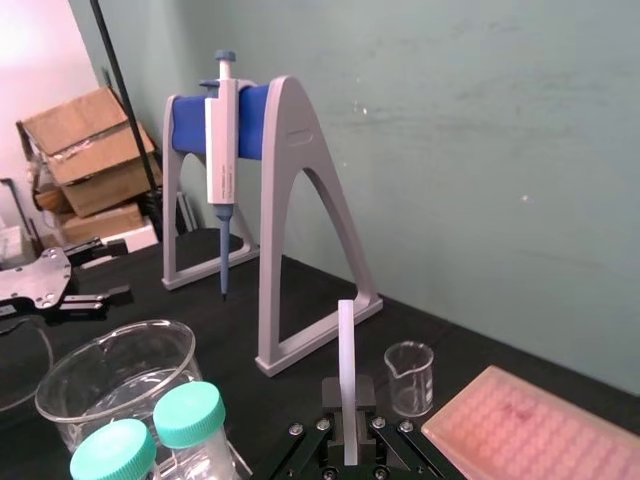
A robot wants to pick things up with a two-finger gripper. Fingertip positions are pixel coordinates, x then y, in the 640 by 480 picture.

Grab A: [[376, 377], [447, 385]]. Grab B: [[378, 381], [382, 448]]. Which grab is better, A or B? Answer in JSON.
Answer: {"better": "A", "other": "finger_hits_object"}

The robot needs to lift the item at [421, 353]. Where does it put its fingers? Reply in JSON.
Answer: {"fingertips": [[374, 384], [447, 383]]}

